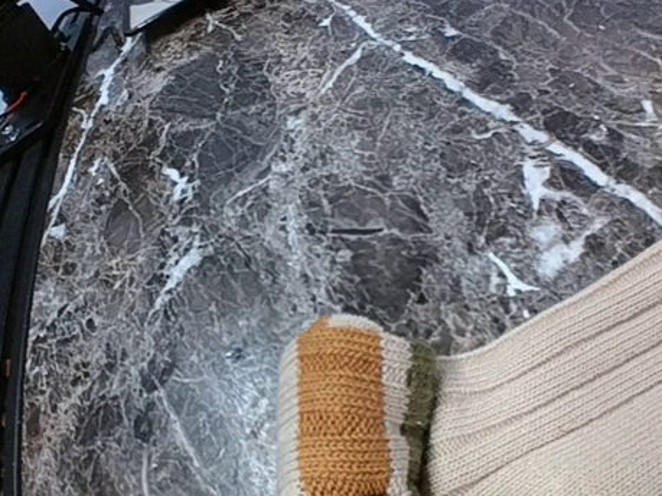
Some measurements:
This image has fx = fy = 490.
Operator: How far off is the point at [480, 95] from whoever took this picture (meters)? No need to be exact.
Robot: Approximately 0.17 m.
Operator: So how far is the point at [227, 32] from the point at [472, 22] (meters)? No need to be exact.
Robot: About 0.15 m.
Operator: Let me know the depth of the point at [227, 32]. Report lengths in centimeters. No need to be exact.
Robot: Its depth is about 27 cm.
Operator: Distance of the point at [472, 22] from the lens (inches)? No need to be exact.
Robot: The depth is 8 in.
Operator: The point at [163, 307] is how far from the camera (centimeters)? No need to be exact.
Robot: I'd estimate 16 cm.
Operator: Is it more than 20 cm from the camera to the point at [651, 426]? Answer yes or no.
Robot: No
